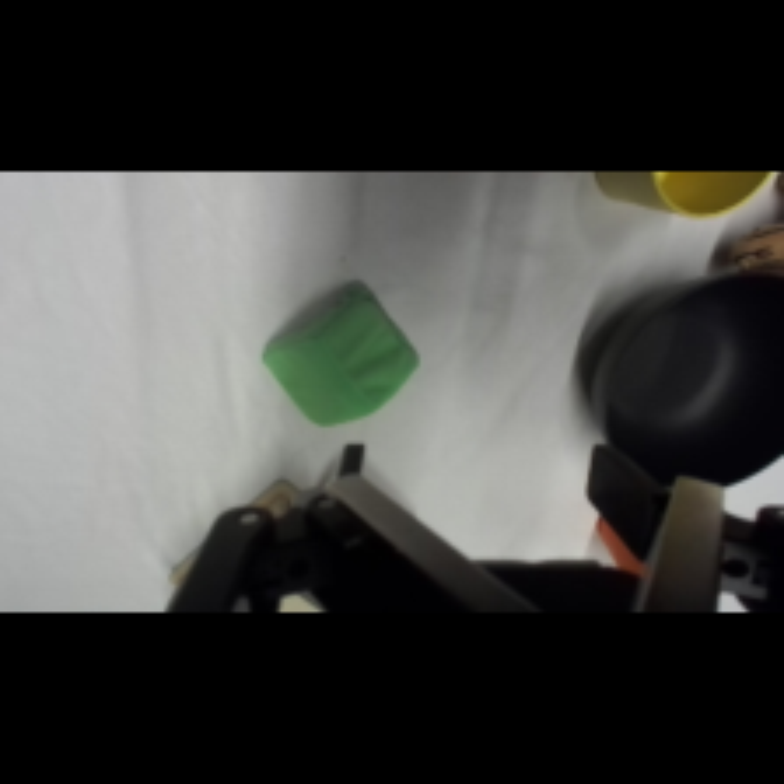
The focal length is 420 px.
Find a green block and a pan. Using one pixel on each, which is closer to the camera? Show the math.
Green block: at (341, 355), depth ≈ 29.8 cm
Pan: at (687, 376), depth ≈ 37.4 cm
Compare the depths: 29.8 < 37.4
Closer to the camera: green block
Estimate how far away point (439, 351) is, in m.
0.353
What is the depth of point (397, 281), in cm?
32.9
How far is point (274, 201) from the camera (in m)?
0.300
